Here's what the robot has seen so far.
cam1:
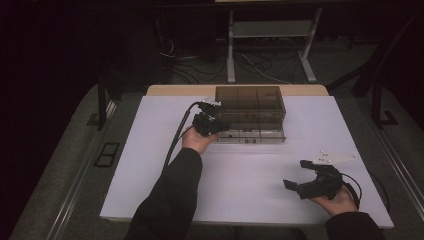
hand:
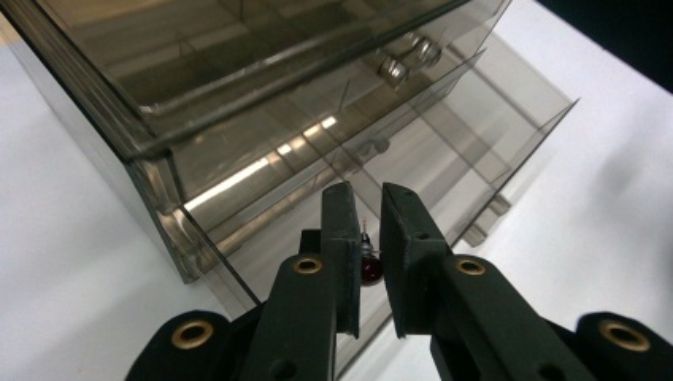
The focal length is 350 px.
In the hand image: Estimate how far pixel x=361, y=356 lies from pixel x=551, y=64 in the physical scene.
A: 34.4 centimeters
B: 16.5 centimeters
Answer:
A
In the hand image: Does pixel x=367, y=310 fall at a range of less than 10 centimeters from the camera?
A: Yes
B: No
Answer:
B
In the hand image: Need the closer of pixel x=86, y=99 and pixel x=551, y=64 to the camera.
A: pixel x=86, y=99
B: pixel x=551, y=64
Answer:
A
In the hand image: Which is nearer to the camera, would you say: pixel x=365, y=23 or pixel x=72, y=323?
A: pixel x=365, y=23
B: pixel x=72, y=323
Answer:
A
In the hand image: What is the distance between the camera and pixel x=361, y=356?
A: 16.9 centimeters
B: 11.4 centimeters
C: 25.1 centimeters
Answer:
A
